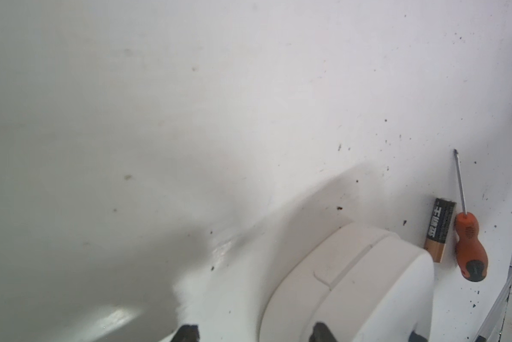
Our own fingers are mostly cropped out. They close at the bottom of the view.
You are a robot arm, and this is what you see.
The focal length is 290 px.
What depth would a depth sensor at the camera report for the battery @ 439,230?

233 millimetres

Does aligning the hand with the battery @ 439,230 involve moving right? Answer yes or no.

Yes

70 millimetres forward along the gripper axis — would that still leave it short of the orange-handled screwdriver @ 469,247? Answer yes or no.

Yes

Where's the orange-handled screwdriver @ 469,247 relative to the claw, left or right?

Right

